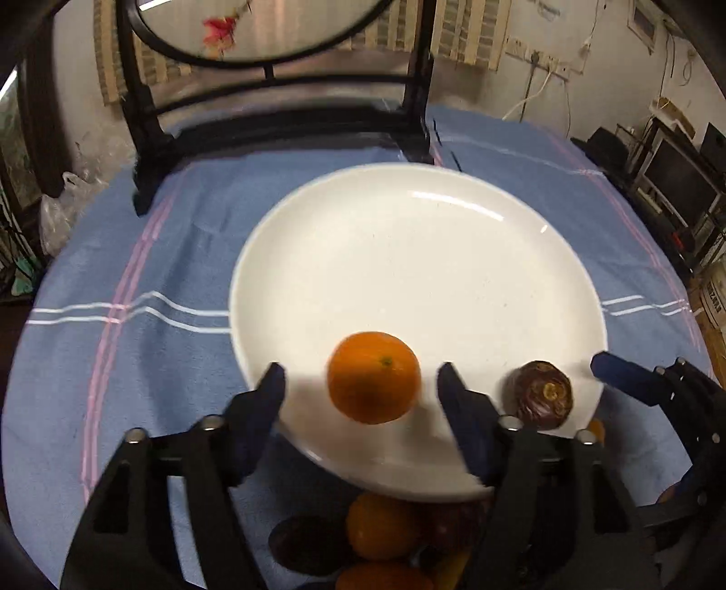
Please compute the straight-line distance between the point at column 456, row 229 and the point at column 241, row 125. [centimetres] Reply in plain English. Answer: The distance of the point at column 456, row 229 from the point at column 241, row 125 is about 26.6 centimetres.
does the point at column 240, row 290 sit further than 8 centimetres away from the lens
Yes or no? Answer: yes
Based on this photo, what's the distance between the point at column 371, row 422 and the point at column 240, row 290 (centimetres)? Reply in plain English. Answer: The segment joining the point at column 371, row 422 and the point at column 240, row 290 has a length of 10.0 centimetres.
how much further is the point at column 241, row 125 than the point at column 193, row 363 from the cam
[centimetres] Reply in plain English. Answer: The distance from the camera to the point at column 241, row 125 exceeds that to the point at column 193, row 363 by 11.0 centimetres.
